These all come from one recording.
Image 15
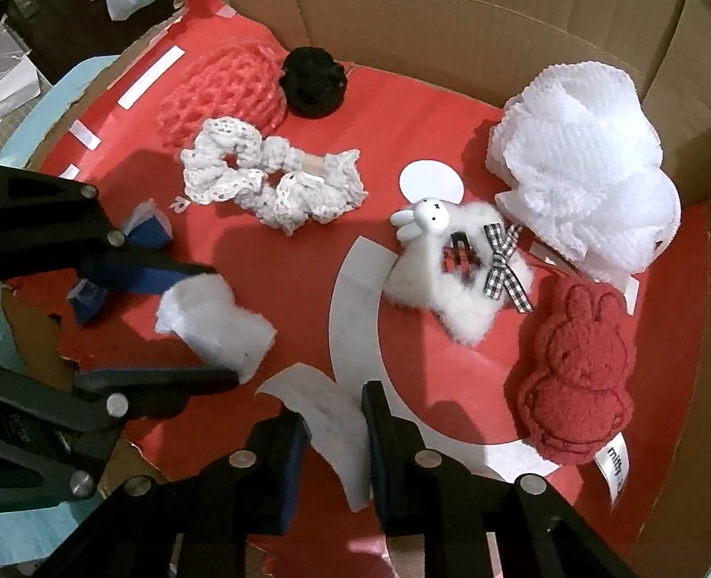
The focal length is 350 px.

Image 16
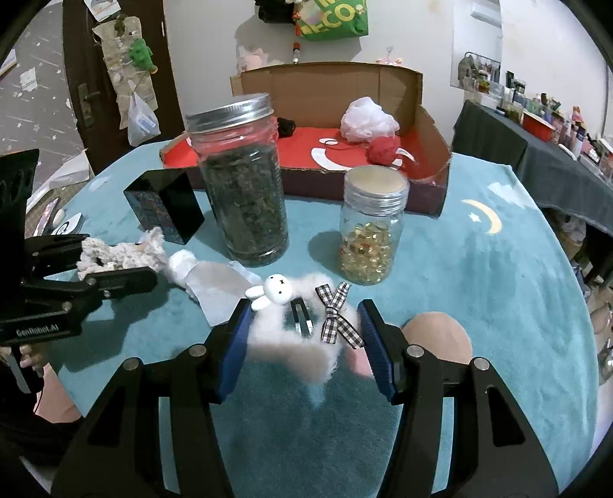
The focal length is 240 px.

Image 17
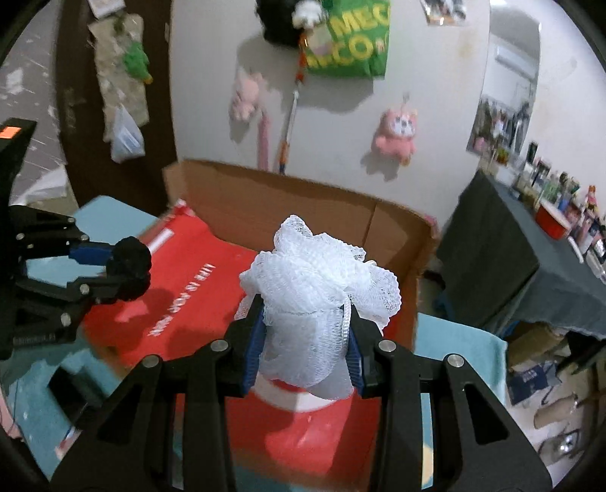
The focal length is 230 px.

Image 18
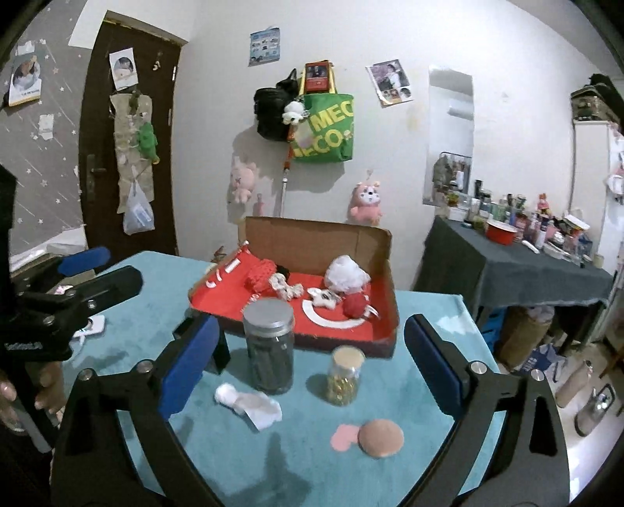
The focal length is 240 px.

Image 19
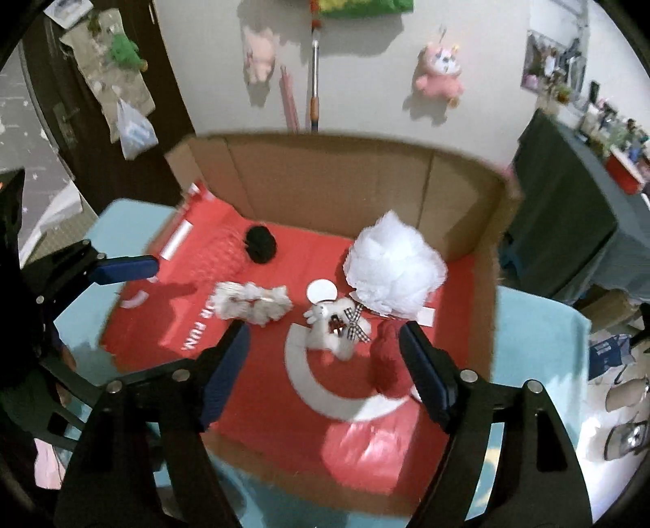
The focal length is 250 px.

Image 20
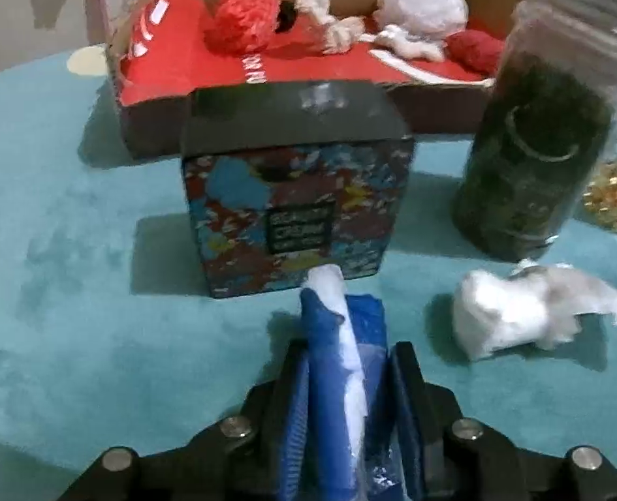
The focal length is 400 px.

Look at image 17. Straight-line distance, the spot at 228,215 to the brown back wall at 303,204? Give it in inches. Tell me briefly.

Approximately 4.9 inches.

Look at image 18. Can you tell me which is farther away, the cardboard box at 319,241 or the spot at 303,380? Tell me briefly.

The cardboard box at 319,241, I'd say.

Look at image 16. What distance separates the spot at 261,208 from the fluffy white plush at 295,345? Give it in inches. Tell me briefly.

approx 3.7 inches

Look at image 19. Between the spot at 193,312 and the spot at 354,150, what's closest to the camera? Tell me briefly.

The spot at 354,150 is nearer the lens.

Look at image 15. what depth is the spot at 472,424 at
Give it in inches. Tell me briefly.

Around 4.8 inches.

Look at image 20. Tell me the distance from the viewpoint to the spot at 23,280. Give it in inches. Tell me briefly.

Estimated at 5.7 inches.

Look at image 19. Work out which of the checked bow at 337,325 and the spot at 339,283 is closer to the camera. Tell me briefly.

It's the checked bow at 337,325.

